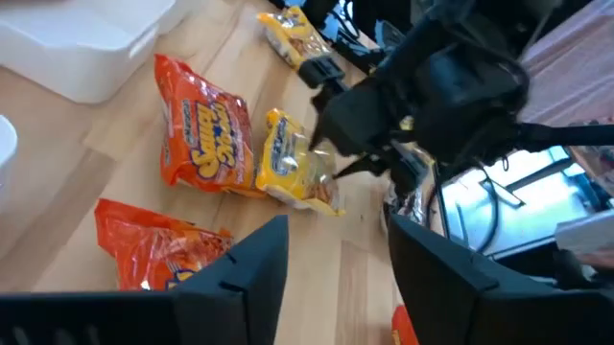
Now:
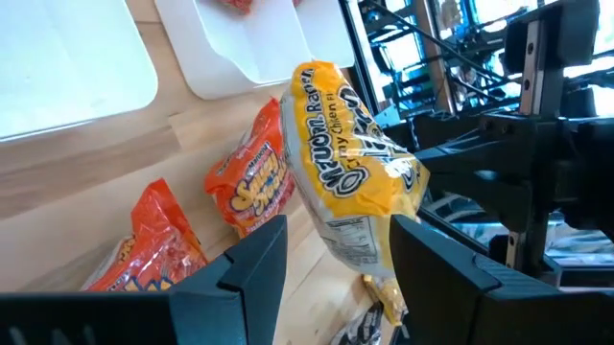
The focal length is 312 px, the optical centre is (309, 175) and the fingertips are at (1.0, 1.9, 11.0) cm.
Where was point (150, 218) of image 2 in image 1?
[119, 236]
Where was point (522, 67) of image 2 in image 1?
out of view
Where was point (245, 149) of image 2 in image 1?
[170, 123]
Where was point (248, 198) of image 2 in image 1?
[212, 160]
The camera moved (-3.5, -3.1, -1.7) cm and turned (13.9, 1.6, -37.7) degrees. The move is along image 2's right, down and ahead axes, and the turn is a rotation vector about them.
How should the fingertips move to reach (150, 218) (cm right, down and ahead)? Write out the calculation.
In image 1: (119, 236)
Lens distortion: small
With the camera's turn undone = (119, 236) rotated by (-13.9, -1.6, 37.7) degrees = (80, 173)
Shift in x = 80 - 150 = -70 px
Pixels from centre = 80 - 309 = -229 px
Depth = (focal length * move right - pixels from centre * move ahead) / shift = (312 * (-3.5) - (-229) * (-1.7)) / (-70) = (-1092 - 389.3) / (-70) = -1481.3 / (-70) = 21.2 cm
Right of the camera = (x - centre x) * depth / focal length = (150 - 309) * 21.2 / 312 = -10.8 cm
Down from the camera = (y - centre y) * depth / focal length = (218 - 175) * 21.2 / 312 = 2.9 cm
Offset = (right, down, depth) - fingertips = (-10.8, 2.9, 21.2) - (1.0, 1.9, 11.0) = (-11.8, 1.0, 10.2) cm
Between the fingers? no
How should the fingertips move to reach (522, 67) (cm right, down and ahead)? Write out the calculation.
In image 1: out of view, so can't triangulate
Depth ≈ 19.7 cm
Right of the camera ≈ 13.6 cm
Down from the camera ≈ -6.9 cm
Offset = (right, down, depth) - fingertips = (13.6, -6.9, 19.7) - (1.0, 1.9, 11.0) = (12.6, -8.8, 8.7) cm
Between the fingers? no
